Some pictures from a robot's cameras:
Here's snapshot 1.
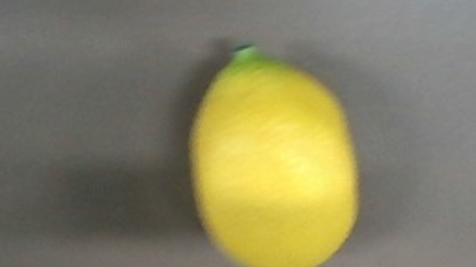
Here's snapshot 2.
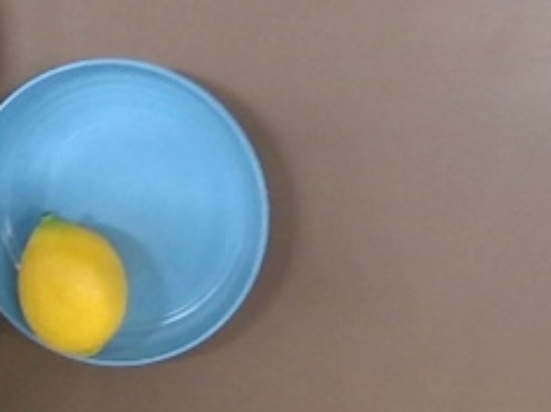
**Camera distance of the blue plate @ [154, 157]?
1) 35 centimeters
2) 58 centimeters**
2)

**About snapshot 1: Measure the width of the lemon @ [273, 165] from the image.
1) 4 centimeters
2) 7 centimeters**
2)

